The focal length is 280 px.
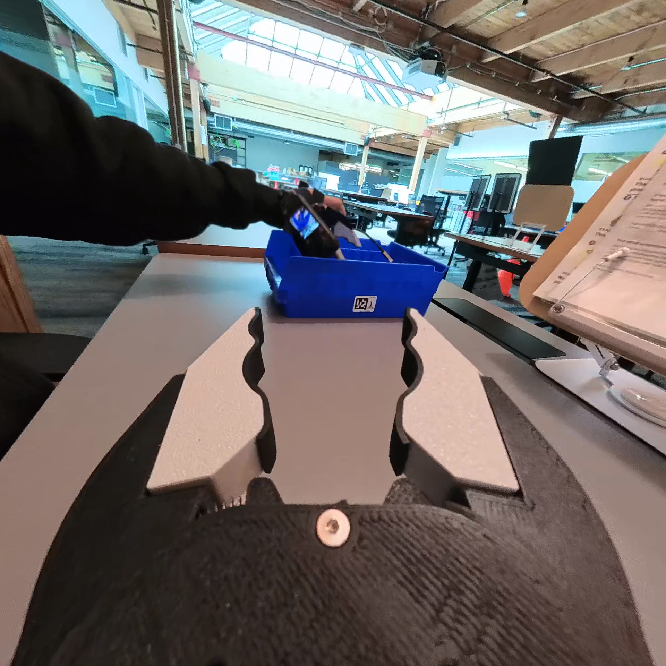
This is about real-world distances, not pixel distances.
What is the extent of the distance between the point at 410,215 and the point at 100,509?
3697 millimetres

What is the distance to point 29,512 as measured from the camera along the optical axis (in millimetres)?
167

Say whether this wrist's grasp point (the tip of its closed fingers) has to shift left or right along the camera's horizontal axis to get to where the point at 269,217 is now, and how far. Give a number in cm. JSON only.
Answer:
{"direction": "left", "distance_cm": 10.9}

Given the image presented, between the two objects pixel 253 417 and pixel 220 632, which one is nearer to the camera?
pixel 220 632

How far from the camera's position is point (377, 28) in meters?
4.161

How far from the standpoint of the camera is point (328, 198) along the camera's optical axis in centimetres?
49.9

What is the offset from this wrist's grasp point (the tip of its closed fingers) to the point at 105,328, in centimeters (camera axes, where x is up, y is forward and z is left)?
(-0.9, 19.6, 28.4)

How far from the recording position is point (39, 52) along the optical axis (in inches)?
137.51

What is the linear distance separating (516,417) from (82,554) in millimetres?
98

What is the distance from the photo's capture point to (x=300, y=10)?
3.896 m

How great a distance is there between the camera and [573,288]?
33.6 centimetres

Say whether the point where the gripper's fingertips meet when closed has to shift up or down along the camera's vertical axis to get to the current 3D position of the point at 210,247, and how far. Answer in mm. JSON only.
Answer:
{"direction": "up", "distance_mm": 201}

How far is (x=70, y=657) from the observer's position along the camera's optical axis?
0.037 metres

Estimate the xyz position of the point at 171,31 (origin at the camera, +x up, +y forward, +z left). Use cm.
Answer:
(384.1, 355.8, 206.1)

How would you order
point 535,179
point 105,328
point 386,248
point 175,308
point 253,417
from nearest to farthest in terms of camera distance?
point 253,417 < point 105,328 < point 175,308 < point 386,248 < point 535,179

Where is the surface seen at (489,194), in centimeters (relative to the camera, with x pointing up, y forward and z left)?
(138.5, 278.5, -155.7)

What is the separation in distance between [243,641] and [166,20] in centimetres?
562.8

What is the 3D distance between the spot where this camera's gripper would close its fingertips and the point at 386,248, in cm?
55.0

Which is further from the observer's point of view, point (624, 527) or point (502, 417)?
point (624, 527)

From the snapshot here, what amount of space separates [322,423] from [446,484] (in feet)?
0.686

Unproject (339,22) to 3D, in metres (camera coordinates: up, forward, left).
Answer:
(4.522, 4.073, -0.099)

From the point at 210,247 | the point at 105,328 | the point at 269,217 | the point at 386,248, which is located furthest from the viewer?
the point at 210,247

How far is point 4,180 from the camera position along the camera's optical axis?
281 millimetres

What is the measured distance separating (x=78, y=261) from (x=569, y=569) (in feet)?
11.561

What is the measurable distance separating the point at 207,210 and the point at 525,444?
473 millimetres

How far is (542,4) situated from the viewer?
3.759 metres

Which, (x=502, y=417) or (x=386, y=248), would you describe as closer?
(x=502, y=417)
